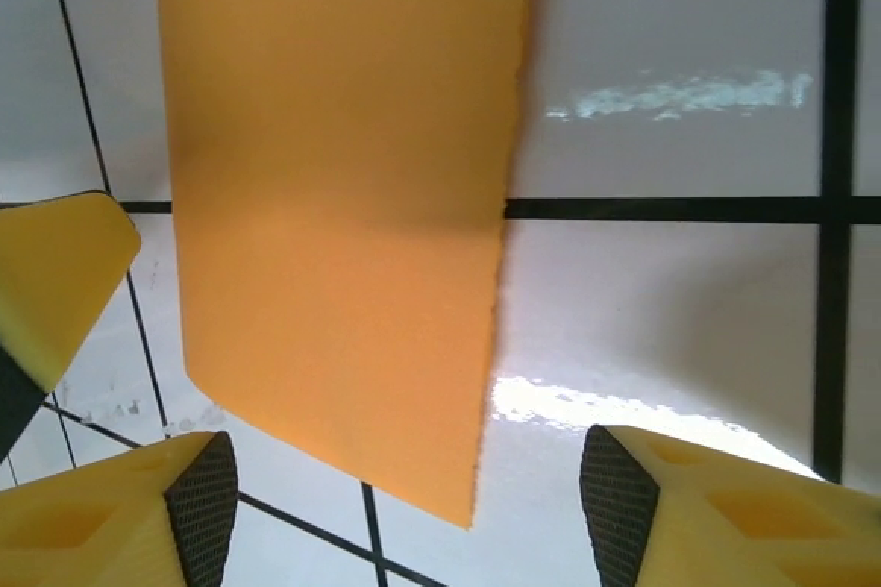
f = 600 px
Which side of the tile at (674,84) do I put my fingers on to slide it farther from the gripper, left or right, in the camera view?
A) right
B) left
B
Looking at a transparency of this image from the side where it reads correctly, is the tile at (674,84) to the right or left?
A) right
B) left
A
